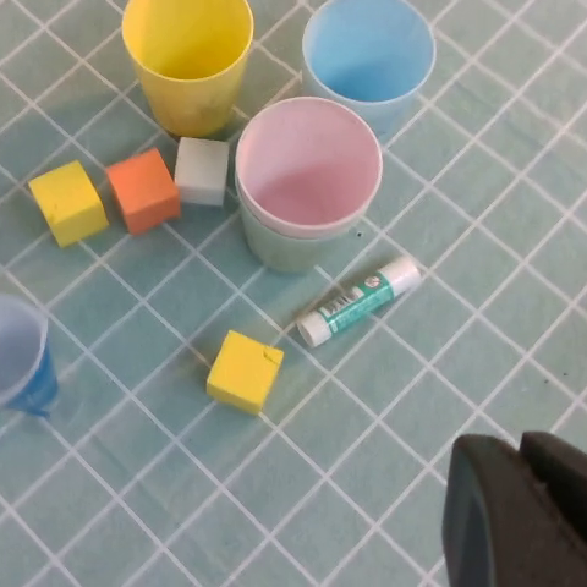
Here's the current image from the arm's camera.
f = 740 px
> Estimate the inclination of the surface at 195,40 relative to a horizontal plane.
77 degrees
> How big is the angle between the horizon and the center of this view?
70 degrees
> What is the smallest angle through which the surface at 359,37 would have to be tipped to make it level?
72 degrees
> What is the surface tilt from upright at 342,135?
12 degrees
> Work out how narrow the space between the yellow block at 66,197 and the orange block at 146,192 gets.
9 mm
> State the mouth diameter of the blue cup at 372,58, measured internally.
72 mm
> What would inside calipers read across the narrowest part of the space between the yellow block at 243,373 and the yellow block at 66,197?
112 mm
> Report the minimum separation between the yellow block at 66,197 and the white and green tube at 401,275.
138 mm
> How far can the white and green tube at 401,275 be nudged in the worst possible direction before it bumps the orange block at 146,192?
105 mm
